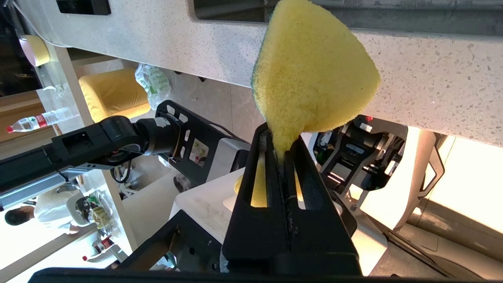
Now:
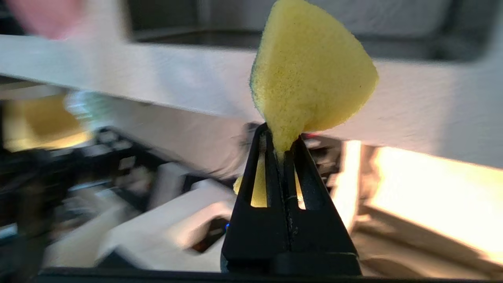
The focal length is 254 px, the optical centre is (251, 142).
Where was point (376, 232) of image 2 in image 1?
[427, 227]
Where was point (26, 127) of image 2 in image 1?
[99, 97]
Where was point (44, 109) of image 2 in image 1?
[113, 81]
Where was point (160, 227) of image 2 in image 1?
[217, 198]
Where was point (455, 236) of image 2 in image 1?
out of view
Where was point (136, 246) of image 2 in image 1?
[197, 213]
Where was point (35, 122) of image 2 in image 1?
[106, 93]
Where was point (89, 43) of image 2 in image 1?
[156, 21]
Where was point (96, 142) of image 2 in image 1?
[156, 115]
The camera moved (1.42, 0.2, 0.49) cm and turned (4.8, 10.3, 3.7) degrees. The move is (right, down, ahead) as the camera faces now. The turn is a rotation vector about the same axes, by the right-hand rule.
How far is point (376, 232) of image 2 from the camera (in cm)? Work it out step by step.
In image 1: (427, 227)
Lens distortion: small
With the camera's turn undone = (427, 227) rotated by (-4.8, -10.3, -3.7) degrees = (375, 232)
Disparity in x = 375 - 376 = -1 px, too small to triangulate
Depth ≈ 123.8 cm
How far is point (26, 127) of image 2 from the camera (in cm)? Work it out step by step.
In image 1: (99, 97)
Lens distortion: small
With the camera's turn undone = (99, 97) rotated by (-4.8, -10.3, -3.7) degrees = (28, 127)
Disparity in x = 28 - 26 = 2 px, too small to triangulate
Depth ≈ 164.4 cm
